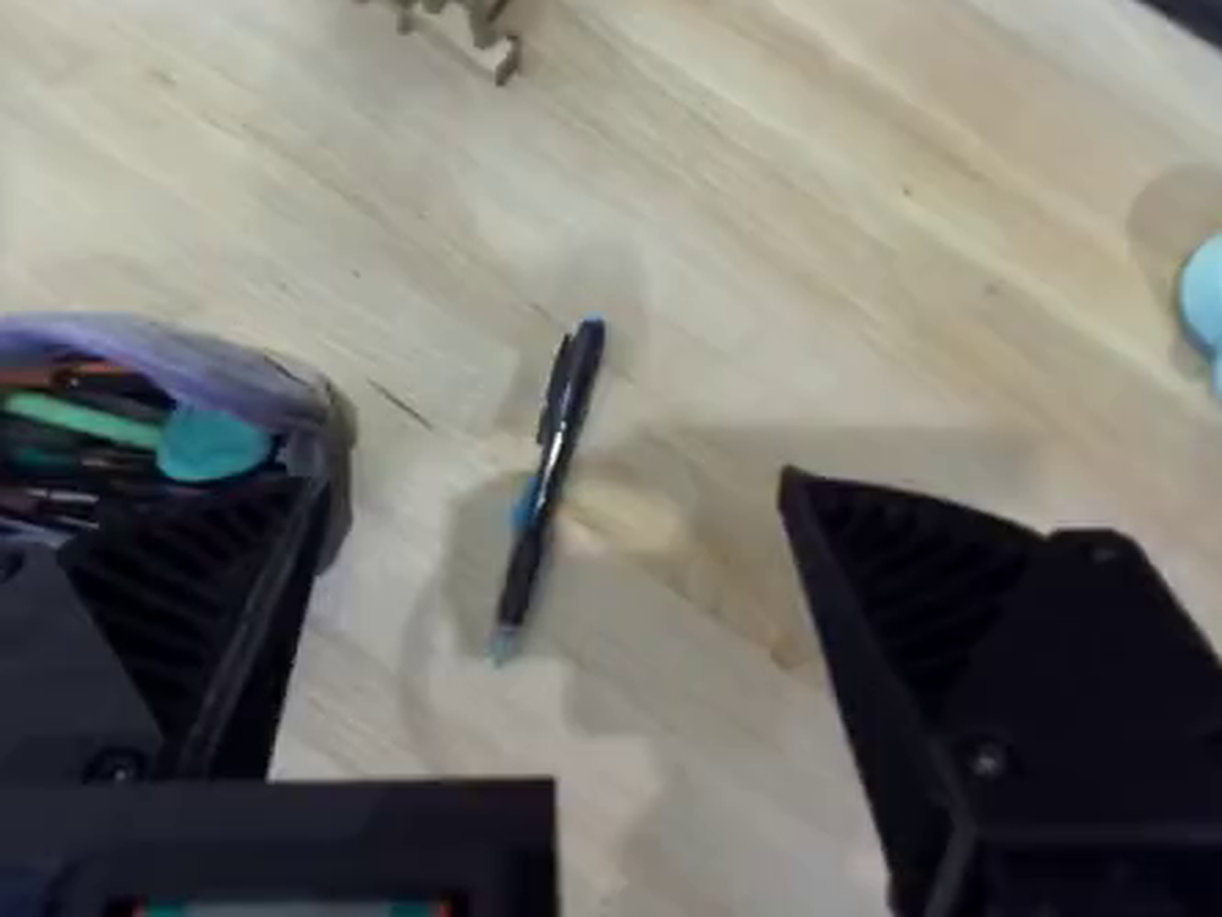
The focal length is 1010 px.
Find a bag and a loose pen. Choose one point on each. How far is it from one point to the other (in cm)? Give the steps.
Bag: at (34, 436), depth ~ 39.2 cm
Loose pen: at (549, 477), depth ~ 40.9 cm
Difference in the image plane ~ 20.2 cm
Depth difference = 40.9 - 39.2 = 1.7 cm
Straight-line distance = sqrt(difference in the image plane**2 + depth difference**2) = sqrt(20.2**2 + 1.7**2) = 20.3 cm
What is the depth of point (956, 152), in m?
0.420
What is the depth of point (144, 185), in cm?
43.1
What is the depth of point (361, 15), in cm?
43.4
